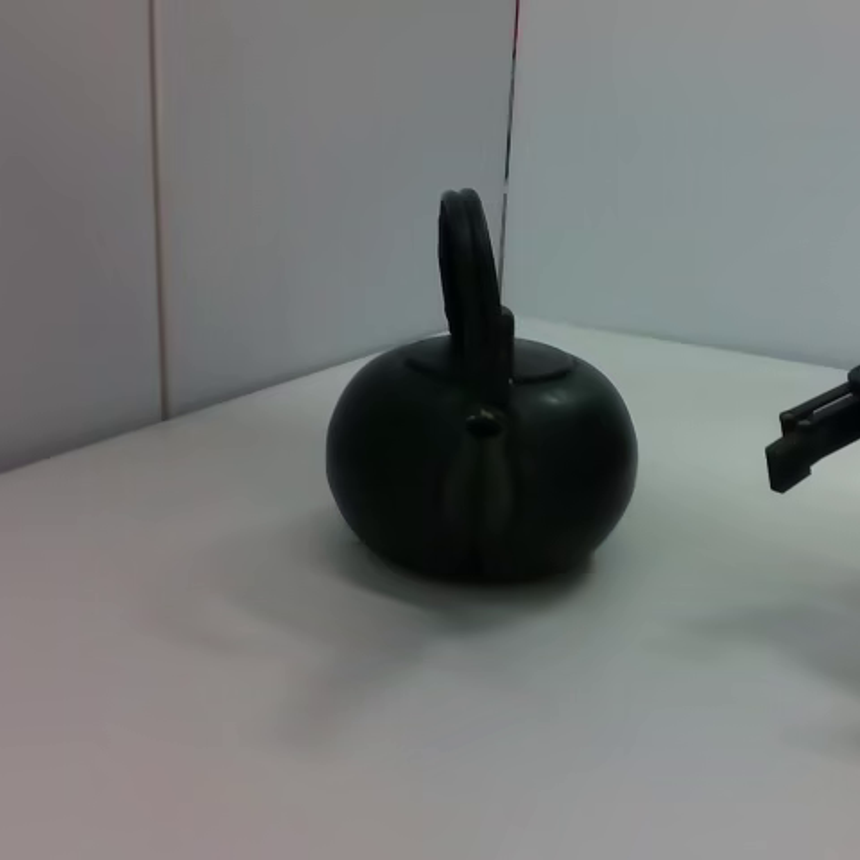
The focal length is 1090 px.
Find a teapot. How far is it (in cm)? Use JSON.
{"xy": [484, 447], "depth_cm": 40.6}
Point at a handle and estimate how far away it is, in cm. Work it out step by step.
Position in the image: (479, 321)
Opposite edges: (454, 192), (497, 407)
Apparent size = sqrt((497 - 454)^2 + (407 - 192)^2) = 219 px
Real size ≈ 8.4 cm
Distance = focal length * real size / apparent size = 1090 * 8.4 / 219 = 41.8 cm
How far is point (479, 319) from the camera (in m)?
0.41
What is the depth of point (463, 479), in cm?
40.9
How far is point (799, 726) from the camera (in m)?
0.36
